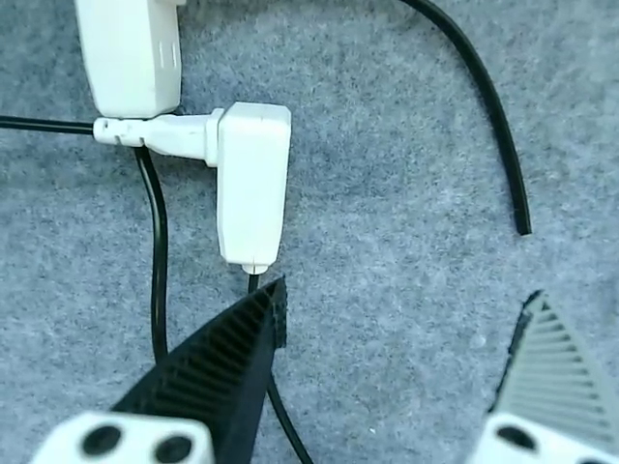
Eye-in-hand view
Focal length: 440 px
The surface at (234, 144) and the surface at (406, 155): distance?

~6 cm.

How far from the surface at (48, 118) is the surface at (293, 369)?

~13 cm.

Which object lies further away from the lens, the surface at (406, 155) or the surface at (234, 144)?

The surface at (406, 155).

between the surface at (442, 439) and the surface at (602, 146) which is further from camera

The surface at (442, 439).

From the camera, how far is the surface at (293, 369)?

~19 cm.

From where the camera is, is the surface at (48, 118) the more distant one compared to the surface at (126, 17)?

Yes.

